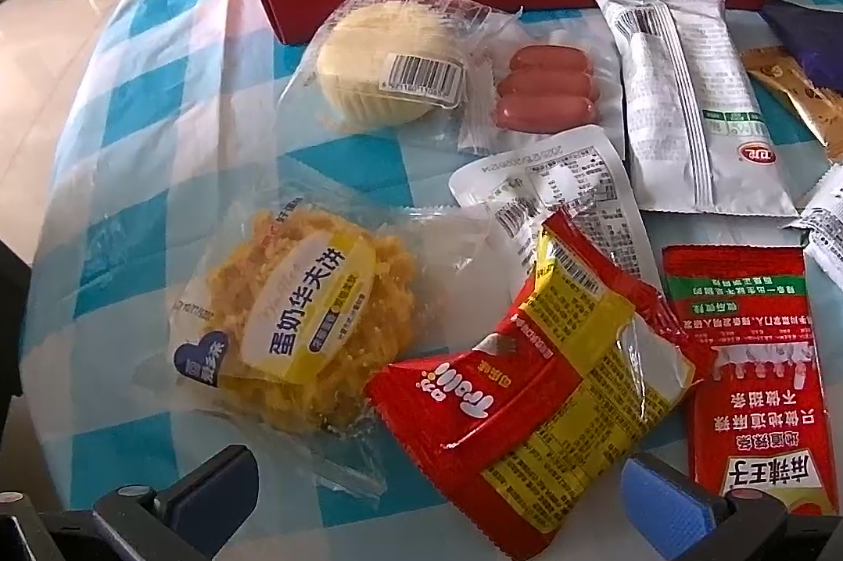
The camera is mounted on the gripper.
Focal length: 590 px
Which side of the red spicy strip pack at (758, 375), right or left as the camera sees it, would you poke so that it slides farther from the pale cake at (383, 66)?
Left
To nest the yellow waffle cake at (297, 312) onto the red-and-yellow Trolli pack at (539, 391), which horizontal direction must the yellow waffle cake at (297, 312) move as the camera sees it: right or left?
Right
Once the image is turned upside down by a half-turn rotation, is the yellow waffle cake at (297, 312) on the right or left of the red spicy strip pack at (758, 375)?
Right
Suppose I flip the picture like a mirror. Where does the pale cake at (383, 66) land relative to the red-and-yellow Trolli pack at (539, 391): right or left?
Right
